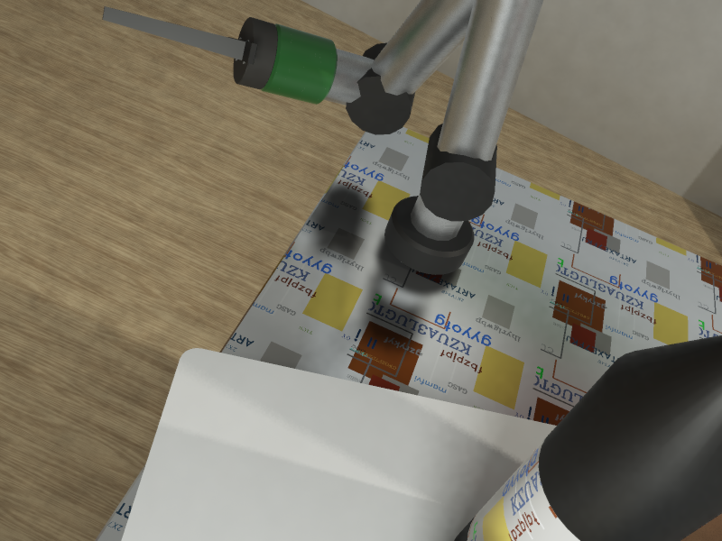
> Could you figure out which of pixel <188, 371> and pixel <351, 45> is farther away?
Pixel <351, 45>.
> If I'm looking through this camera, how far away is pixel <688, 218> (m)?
Roughly 2.61 m.
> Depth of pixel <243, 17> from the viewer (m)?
Roughly 2.75 m.
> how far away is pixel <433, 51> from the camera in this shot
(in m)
Roughly 0.64 m.
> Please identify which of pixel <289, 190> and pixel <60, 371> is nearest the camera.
Pixel <60, 371>.
